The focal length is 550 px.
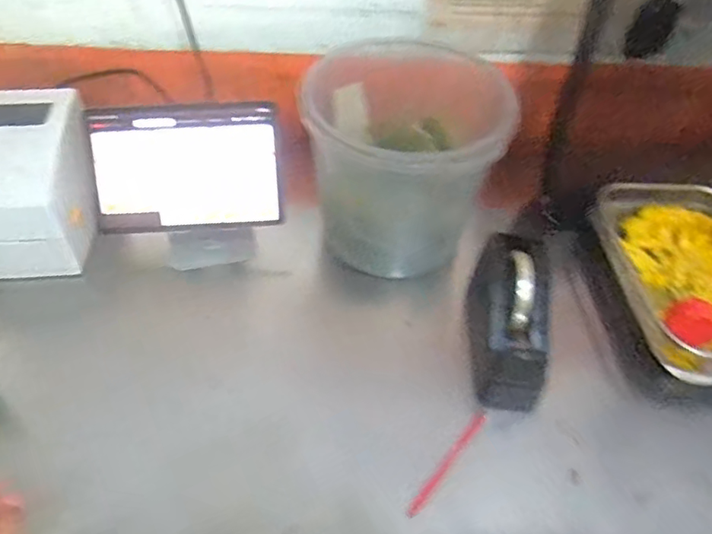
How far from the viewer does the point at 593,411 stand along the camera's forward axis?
2.164 ft

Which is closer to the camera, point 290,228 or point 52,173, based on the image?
point 52,173

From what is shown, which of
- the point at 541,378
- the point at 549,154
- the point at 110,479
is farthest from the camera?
the point at 549,154

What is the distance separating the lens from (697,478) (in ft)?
1.969

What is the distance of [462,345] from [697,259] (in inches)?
13.40

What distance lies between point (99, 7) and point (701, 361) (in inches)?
36.62

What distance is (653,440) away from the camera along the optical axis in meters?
0.632

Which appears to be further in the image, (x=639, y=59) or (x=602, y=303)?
(x=639, y=59)

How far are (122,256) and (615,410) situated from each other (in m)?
0.680

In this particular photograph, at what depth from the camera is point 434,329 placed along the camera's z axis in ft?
2.342

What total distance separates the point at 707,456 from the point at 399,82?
583mm

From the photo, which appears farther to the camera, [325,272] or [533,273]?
[325,272]

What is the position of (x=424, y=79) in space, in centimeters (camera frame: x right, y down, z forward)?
(9.2, -25.1, 74.8)

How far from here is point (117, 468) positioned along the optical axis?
2.380ft

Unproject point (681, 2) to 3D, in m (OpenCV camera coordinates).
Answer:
(0.448, -0.364, 0.785)

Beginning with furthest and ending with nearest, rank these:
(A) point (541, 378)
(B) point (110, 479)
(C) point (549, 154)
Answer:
(C) point (549, 154), (B) point (110, 479), (A) point (541, 378)

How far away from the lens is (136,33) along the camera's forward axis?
2.752ft

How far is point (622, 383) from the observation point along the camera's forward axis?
2.322ft

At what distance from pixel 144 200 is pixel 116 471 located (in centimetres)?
36.3

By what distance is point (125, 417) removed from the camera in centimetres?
74.5

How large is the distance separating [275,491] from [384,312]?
0.883 ft

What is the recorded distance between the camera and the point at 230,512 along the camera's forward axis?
667 millimetres

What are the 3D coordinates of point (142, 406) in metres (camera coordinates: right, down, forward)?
(-0.298, 0.195, 0.761)
